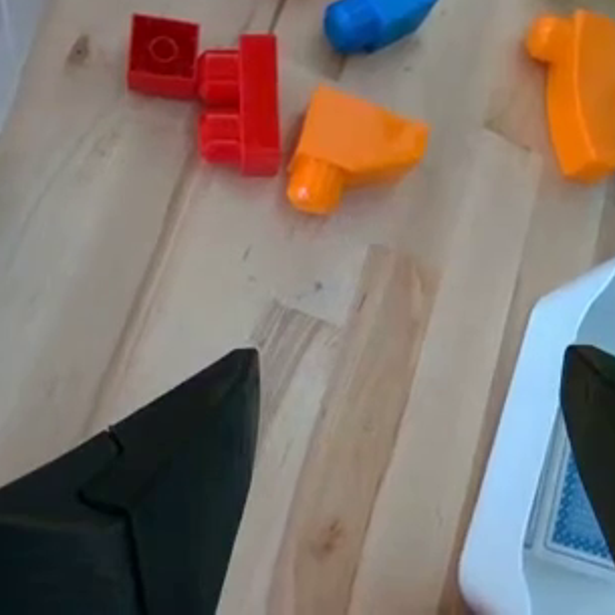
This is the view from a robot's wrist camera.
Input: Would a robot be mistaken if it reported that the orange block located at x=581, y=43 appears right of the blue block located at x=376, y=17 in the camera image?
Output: no
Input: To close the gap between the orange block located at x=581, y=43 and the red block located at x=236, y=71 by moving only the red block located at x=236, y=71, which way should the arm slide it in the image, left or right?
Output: right
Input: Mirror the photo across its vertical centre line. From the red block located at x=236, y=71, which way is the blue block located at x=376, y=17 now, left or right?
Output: left
